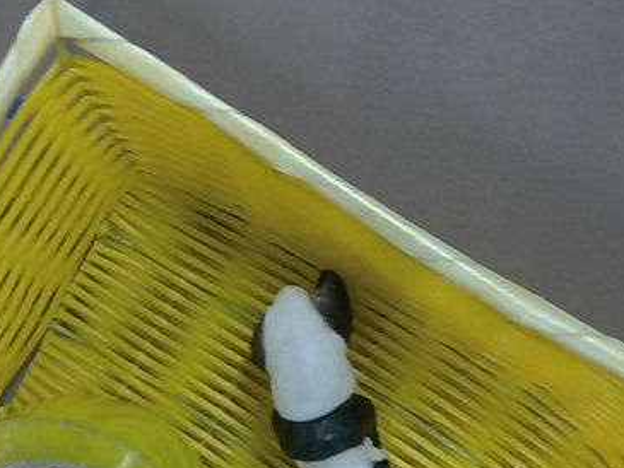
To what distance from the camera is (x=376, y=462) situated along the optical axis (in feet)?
0.906

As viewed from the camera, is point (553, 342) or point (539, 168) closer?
point (553, 342)

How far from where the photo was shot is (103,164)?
0.283 meters

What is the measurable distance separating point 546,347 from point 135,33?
193mm

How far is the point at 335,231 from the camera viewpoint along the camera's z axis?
25.2 cm

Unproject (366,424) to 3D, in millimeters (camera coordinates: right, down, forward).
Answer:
(19, 66, 273)

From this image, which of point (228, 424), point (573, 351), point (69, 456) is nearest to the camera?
point (573, 351)

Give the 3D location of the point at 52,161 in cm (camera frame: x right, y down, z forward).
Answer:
(-8.7, -2.4, 26.1)

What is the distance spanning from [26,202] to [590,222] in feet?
0.666

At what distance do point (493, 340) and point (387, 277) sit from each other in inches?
1.63

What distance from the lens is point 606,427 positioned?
0.908 feet

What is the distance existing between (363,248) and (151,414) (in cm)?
10.8

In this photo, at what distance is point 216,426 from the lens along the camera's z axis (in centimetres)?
29.8

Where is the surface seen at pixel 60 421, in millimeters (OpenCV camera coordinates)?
(-85, 63, 262)

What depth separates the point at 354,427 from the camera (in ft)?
0.883

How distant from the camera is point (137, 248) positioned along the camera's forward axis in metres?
0.304

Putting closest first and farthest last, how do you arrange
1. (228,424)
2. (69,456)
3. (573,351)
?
(573,351) < (69,456) < (228,424)

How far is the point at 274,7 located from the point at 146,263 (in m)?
0.111

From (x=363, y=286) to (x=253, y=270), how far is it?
0.042 meters

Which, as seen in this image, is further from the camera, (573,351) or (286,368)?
(286,368)

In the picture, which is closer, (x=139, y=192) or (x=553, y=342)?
(x=553, y=342)

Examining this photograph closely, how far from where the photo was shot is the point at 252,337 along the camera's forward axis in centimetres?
29.6

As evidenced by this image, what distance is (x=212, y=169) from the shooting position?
0.266 metres
